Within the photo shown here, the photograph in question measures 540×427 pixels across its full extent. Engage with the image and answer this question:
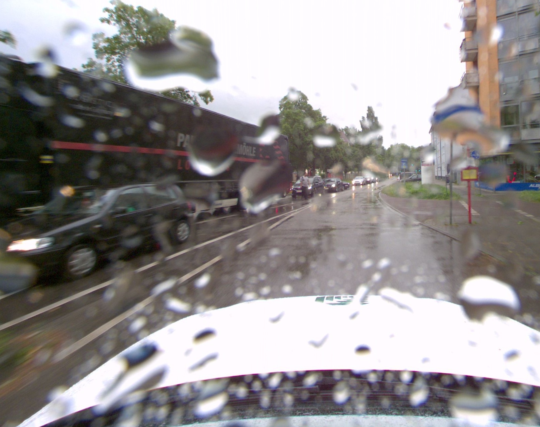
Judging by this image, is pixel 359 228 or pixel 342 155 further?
pixel 342 155

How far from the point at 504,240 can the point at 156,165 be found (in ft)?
31.6

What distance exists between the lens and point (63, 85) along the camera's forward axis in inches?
317

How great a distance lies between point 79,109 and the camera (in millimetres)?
8356

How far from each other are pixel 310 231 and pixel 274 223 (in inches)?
78.6

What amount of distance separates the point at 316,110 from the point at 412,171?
54.5 m

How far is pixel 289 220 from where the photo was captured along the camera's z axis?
10913 millimetres

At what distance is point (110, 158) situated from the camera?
30.9ft

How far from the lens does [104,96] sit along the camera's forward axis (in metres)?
8.74

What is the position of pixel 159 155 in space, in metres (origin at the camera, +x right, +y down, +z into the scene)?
(-3.23, -1.79, 10.60)

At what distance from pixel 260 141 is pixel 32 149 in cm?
983

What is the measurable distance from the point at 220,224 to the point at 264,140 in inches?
217

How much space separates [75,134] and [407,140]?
27.9 ft

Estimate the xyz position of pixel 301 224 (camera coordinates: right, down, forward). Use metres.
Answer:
(1.01, 0.32, 10.01)

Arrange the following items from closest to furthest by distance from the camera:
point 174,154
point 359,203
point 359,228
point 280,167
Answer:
point 359,228 < point 174,154 < point 359,203 < point 280,167

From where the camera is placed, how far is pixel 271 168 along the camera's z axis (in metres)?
17.7

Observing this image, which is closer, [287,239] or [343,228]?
[287,239]

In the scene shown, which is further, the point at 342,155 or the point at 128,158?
the point at 342,155

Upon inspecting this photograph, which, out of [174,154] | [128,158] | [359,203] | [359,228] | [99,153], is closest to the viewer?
[99,153]

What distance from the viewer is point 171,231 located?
24.7ft

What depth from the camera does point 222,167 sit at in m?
13.8

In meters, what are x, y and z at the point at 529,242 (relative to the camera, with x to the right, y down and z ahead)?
(5.70, 0.69, 6.25)

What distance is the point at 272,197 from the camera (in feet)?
59.2
